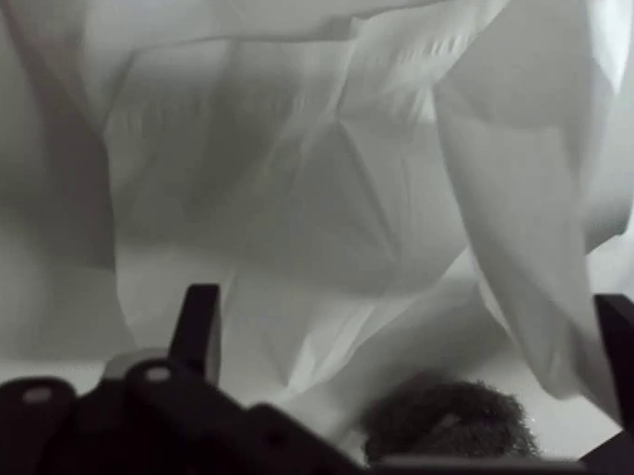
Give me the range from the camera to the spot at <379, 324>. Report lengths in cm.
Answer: Approximately 27.6 centimetres.
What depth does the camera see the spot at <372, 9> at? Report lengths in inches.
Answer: Approximately 9.5 inches.
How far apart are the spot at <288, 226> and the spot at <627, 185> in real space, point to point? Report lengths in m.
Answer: Approximately 0.205 metres.
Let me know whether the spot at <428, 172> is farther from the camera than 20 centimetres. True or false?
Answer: True.
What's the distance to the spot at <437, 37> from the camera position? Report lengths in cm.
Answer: Approximately 25.2 centimetres.
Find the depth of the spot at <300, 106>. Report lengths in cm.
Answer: Approximately 24.0 centimetres.
